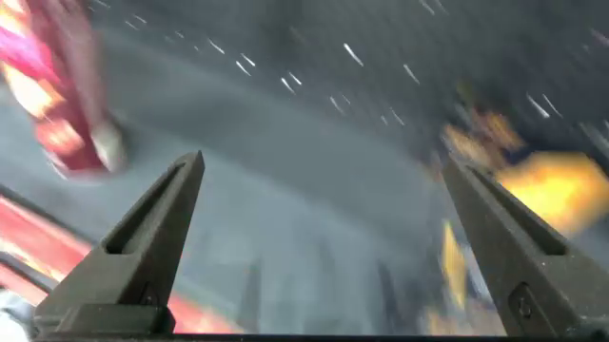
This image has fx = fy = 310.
### Is point (252, 153) or is point (218, 37) the farther one from the camera?
point (218, 37)

### Is point (109, 81) or is point (87, 242) the farther one from the camera?
point (109, 81)

### Is point (203, 312) or is point (249, 209) the farther one from the camera?
point (249, 209)

### Checking: how far is point (68, 86) from my camera right now?
~26.3 centimeters

